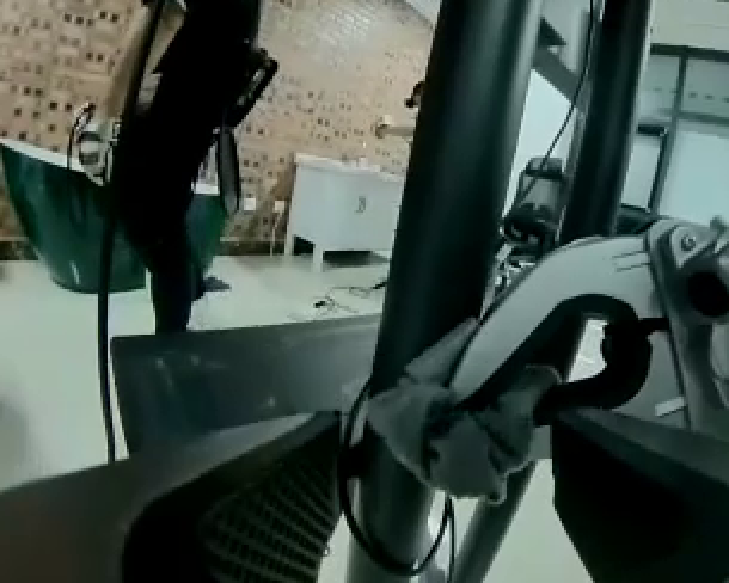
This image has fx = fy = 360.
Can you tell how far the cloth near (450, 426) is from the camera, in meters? Around 0.132 meters.
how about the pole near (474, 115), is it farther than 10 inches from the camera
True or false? False.
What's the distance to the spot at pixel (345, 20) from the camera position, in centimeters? Around 250.7 centimeters.
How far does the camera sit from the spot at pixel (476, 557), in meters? Around 0.422 meters.
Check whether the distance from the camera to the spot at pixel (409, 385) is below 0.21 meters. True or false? True.
